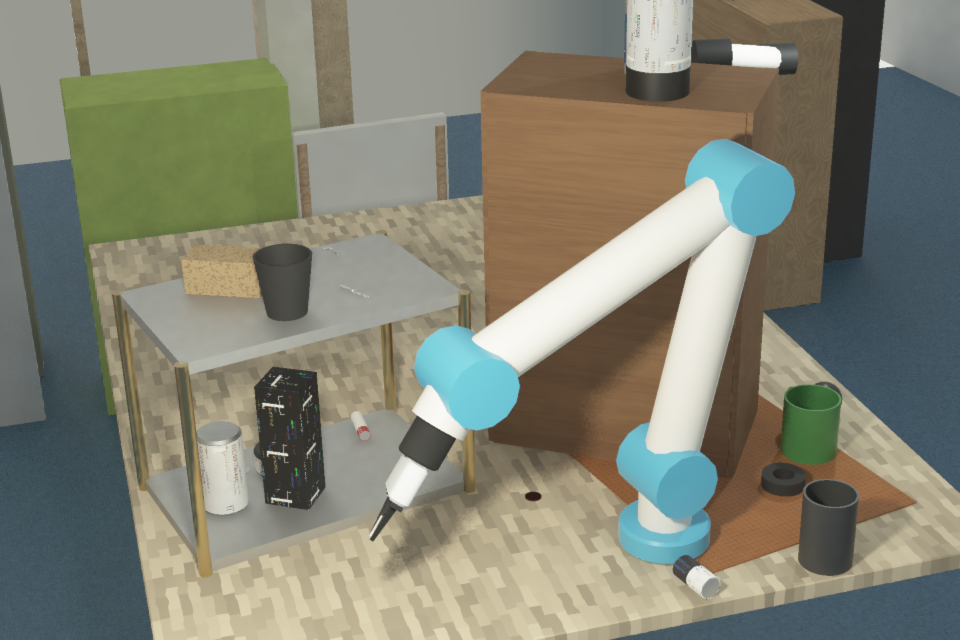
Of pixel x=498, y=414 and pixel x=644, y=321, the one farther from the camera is pixel x=644, y=321.
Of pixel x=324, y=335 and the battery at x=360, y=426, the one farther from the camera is the battery at x=360, y=426.
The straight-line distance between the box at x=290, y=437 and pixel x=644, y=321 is 0.53 m.
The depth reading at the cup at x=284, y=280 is 2.05 m.
